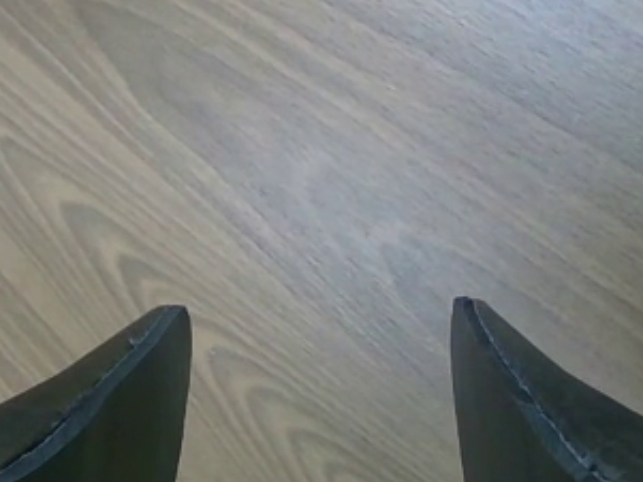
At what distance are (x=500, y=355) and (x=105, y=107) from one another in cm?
22.9

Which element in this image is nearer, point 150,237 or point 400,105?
point 400,105

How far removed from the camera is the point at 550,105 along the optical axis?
8.70 inches

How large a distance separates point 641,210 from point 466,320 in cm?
10.0

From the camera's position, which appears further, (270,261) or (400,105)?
(270,261)

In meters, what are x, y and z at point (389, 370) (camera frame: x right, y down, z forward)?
(0.020, 0.038, 0.250)

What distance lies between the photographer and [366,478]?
0.837 feet

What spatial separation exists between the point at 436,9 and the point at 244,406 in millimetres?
139

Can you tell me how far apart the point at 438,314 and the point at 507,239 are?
0.030 meters

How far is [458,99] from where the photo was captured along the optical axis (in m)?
0.235

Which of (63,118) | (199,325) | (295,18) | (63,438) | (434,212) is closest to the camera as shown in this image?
(63,438)

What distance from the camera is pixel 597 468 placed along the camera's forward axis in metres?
0.076

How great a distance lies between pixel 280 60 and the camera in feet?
0.872

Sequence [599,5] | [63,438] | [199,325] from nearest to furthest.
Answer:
[63,438] → [599,5] → [199,325]

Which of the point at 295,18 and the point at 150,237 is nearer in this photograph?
the point at 295,18

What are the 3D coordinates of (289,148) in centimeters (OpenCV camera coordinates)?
(-1.0, -2.9, 26.5)

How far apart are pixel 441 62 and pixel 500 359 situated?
0.468 feet

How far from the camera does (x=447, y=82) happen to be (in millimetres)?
237

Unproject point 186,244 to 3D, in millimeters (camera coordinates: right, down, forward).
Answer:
(-45, 1, 289)

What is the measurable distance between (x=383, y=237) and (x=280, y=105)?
0.180 feet

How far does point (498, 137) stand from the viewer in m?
0.229

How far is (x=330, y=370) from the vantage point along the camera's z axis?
0.261 m

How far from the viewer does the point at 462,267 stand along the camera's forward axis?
0.775 feet
